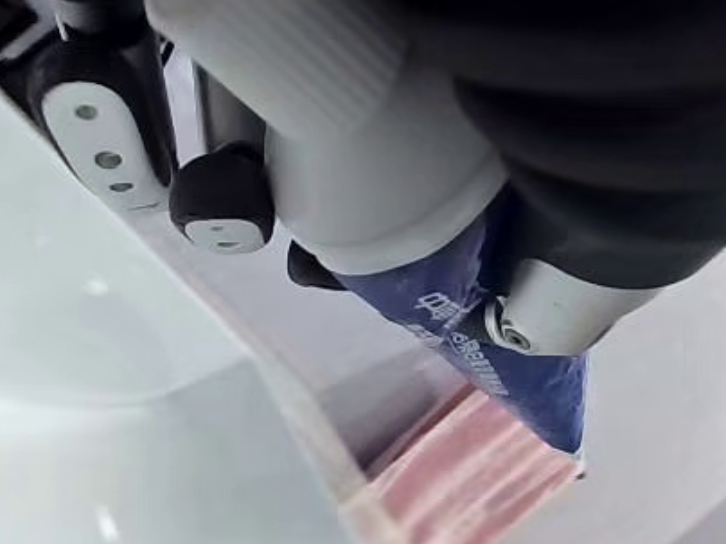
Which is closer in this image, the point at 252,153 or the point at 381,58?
the point at 381,58

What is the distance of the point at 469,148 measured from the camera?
0.07 meters

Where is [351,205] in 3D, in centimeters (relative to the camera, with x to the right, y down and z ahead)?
(-0.2, -1.0, 7.7)

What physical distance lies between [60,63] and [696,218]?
9.1 cm

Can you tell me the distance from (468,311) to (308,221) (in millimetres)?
37

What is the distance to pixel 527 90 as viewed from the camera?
5.6 cm

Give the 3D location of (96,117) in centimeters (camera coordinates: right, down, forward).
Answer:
(-4.5, -2.6, 9.0)

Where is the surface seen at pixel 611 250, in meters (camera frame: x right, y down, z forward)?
(0.034, -0.003, 0.075)

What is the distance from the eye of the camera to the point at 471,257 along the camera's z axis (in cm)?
8.9

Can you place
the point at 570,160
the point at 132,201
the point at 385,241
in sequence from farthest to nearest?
the point at 132,201 → the point at 385,241 → the point at 570,160

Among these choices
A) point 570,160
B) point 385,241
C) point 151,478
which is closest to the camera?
point 570,160

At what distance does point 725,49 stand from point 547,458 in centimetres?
90.7

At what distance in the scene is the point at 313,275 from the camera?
6.21 inches

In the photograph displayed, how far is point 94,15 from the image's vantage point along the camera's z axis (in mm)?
76

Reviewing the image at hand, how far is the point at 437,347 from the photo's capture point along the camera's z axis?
115mm

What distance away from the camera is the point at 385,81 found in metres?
0.06

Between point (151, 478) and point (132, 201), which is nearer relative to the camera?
point (132, 201)

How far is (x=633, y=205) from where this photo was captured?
2.50 inches

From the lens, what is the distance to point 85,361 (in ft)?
1.07

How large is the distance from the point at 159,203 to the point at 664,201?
94mm

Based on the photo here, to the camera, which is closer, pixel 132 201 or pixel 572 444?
pixel 132 201

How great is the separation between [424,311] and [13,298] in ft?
0.89
